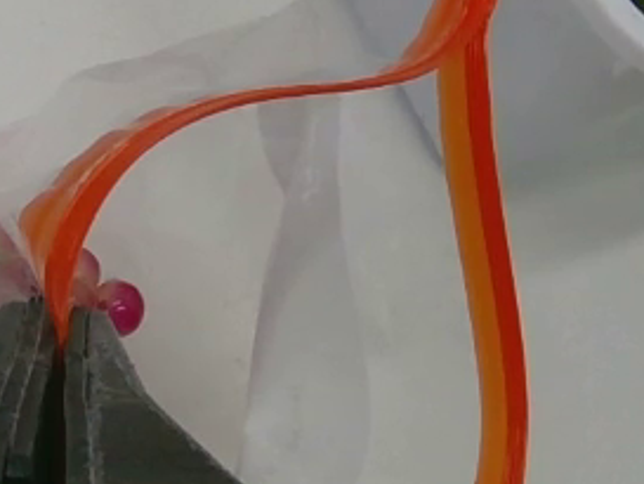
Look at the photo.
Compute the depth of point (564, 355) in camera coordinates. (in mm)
497 mm.

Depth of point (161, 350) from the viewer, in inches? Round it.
16 in.

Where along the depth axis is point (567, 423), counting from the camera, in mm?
482 mm.

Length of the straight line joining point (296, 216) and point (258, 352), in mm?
69 mm.

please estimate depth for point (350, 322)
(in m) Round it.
0.46 m.

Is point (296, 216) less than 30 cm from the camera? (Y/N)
N.

